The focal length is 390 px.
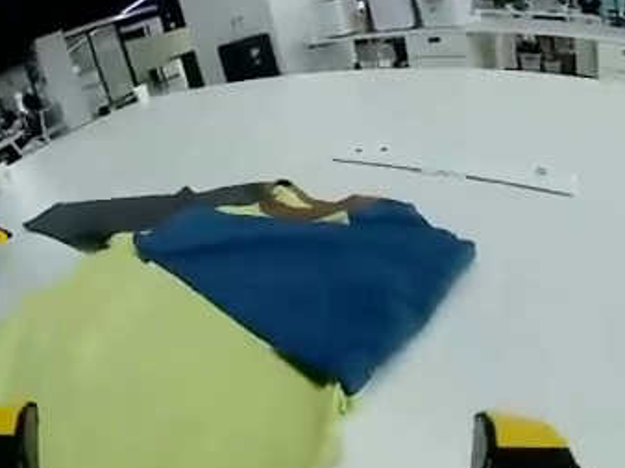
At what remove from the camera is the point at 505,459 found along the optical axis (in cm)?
7.4

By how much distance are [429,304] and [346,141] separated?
350 millimetres

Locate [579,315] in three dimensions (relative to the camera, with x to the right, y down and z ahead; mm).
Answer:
(173, 51, 203)

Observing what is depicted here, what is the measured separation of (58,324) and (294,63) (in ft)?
8.864

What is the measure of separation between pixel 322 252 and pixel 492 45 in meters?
2.737

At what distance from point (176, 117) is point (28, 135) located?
169.13 inches

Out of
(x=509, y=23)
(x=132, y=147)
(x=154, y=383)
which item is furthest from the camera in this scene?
(x=509, y=23)

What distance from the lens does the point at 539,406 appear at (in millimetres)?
163

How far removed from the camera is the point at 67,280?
34.6 cm

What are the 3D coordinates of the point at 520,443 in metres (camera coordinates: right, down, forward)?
(0.056, 0.052, 0.080)

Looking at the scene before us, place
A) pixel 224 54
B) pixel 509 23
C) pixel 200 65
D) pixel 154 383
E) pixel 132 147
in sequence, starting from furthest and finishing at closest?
1. pixel 200 65
2. pixel 224 54
3. pixel 509 23
4. pixel 132 147
5. pixel 154 383

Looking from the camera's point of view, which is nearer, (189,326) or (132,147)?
(189,326)

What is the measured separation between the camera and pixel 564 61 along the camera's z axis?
3.470m

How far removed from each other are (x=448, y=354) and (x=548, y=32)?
2323 millimetres

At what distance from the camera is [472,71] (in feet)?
2.712

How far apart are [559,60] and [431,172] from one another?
456.0 centimetres

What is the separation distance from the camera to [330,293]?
25.6 cm

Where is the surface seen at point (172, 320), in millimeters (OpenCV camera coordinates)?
(-101, 65, 269)

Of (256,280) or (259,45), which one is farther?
(259,45)

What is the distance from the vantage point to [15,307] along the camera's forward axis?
1.043 feet

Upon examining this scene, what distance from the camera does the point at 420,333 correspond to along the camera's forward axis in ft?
0.738

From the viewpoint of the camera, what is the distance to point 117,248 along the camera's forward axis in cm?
37.1
